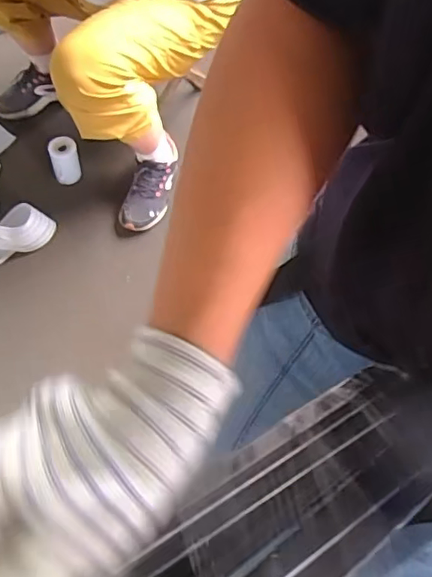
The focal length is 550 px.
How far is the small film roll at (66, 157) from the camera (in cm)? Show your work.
Edge pixels: (60, 136), (69, 186)
Actual span ≈ 12.7 cm
Apparent span = √((69 - 60)² + (186 - 136)²) = 51 px
Distance from the camera = focal length × actual span / apparent span = 550 × 12.7 / 51 = 137.0 cm
